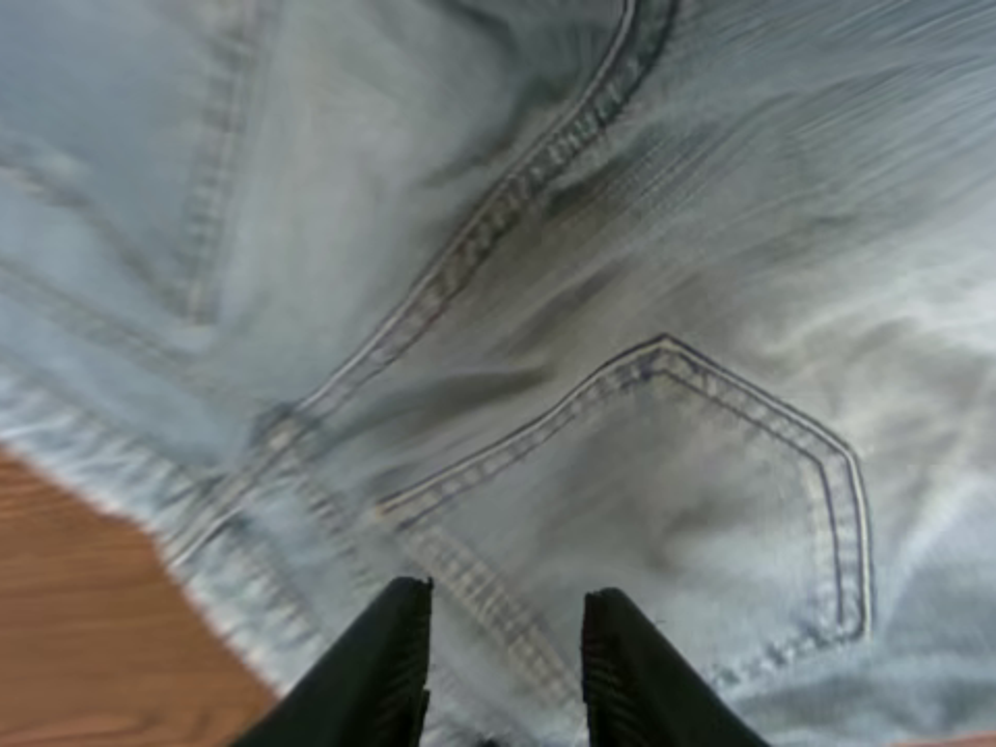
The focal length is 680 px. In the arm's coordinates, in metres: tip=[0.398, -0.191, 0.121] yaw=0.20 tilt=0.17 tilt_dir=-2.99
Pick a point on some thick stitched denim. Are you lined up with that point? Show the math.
Thick stitched denim: pixel (523, 299)
Going straight down, the gripper lands at: (578, 317)
Offset right in the image ≈ -0.016 m
Offset up in the image ≈ 0.004 m
Image right, in the arm's axes = (cos(yaw), sin(yaw)) = (cos(0.20), sin(0.20)) = (0.980, 0.199)
Image up, in the arm's axes = (-sin(yaw), cos(yaw)) = (-0.199, 0.980)
Move = offset right × image right + offset up × image up = -0.016 × (0.980, 0.199) + 0.004 × (-0.199, 0.980) = (-0.016, 0.001) m
Target = tip + move = (0.398, -0.191) + (-0.016, 0.001) = (0.382, -0.190) m
Distance to move = √((-0.016)² + 0.001²) = 0.016 m
Lined up (within 0.02 m)? 0.016 < 0.02, so yes
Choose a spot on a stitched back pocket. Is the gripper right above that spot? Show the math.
Stitched back pocket: pixel (671, 490)
Going straight down, the gripper lands at: (578, 317)
Offset right in the image ≈ 0.035 m
Offset up in the image ≈ -0.060 m
Image right, in the arm's axes = (cos(yaw), sin(yaw)) = (cos(0.20), sin(0.20)) = (0.980, 0.199)
Image up, in the arm's axes = (-sin(yaw), cos(yaw)) = (-0.199, 0.980)
Move = offset right × image right + offset up × image up = 0.035 × (0.980, 0.199) + (-0.060) × (-0.199, 0.980) = (0.046, -0.052) m
Target = tip + move = (0.398, -0.191) + (0.046, -0.052) = (0.444, -0.243) m
Distance to move = √(0.046² + (-0.052)²) = 0.069 m
Lined up (within 0.02 m)? 0.069 ≥ 0.02, so no
